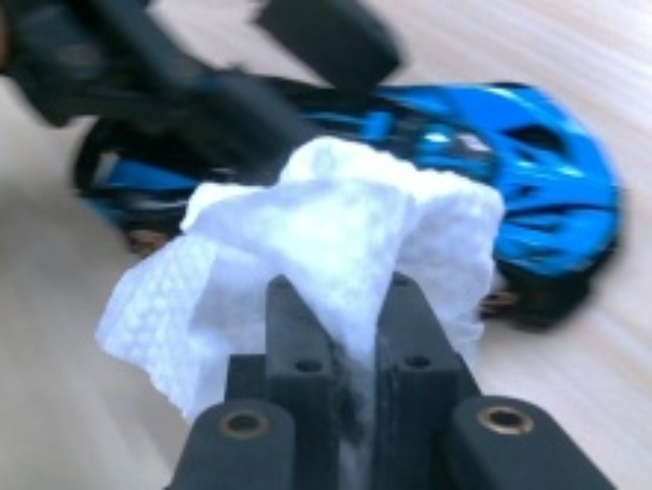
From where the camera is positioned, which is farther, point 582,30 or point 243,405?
point 582,30

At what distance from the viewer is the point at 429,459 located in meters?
0.071

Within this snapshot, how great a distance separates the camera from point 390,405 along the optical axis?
7.1 cm

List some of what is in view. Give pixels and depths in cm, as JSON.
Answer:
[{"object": "crumpled white wipe", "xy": [323, 246], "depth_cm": 8.5}]

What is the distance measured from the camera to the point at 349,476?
3.21 inches

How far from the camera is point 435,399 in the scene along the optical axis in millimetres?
70

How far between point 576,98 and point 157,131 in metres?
0.139

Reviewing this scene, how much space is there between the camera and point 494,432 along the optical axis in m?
0.063

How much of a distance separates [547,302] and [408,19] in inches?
5.91

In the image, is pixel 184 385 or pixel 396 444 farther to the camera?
pixel 184 385

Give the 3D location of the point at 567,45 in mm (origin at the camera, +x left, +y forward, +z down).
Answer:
(-84, 235, -69)

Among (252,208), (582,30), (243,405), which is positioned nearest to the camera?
(243,405)

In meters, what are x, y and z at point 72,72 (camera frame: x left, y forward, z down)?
(0.053, 0.133, -0.036)

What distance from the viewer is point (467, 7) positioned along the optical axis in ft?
0.860

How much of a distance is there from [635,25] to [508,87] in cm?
8.3

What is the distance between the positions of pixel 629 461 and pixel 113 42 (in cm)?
14.2

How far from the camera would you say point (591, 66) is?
0.740 ft

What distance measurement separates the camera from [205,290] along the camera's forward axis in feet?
0.315
